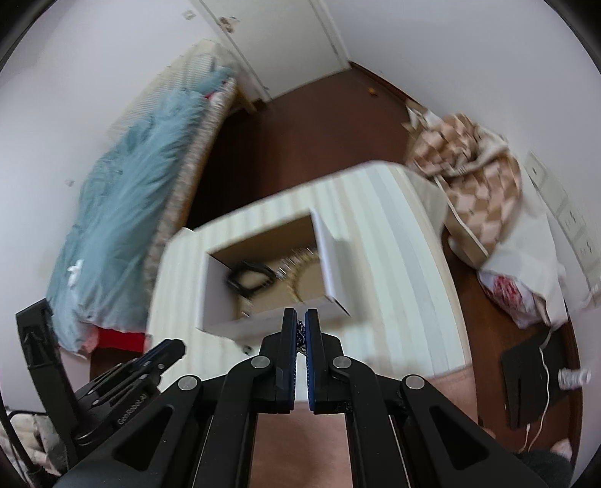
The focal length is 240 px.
Along the camera's viewing axis, the spot at (273,398) is 0.06 m out.
The spot at (188,106) is at a depth of 1.01 m.
Going straight from the spot at (111,152) to the spot at (346,120) covers 2.02 m.
From the lens, the spot at (111,152) is about 1.51 m away.
When the spot at (367,146) and the spot at (346,120) are compared by distance to the camera, the closer is the spot at (367,146).
As for the spot at (291,164) and the spot at (137,85), the farther away is the spot at (137,85).
